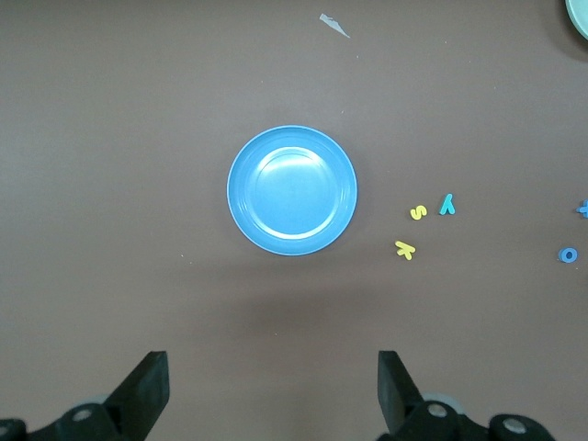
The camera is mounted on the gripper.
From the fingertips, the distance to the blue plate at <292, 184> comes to 0.413 m.
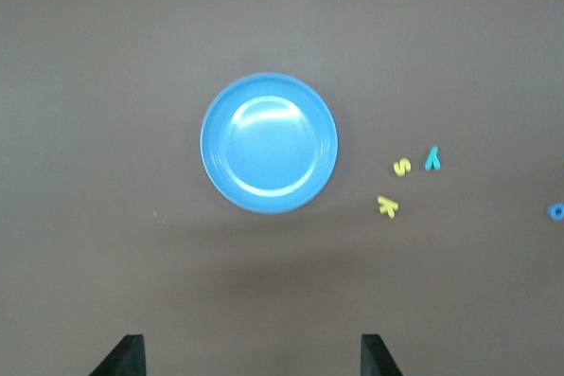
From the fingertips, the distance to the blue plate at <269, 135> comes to 0.413 m.
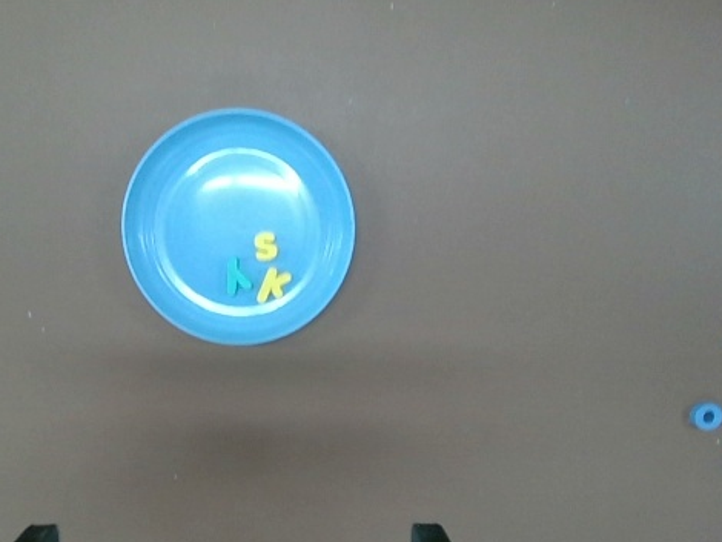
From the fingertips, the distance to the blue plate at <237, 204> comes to 0.387 m.
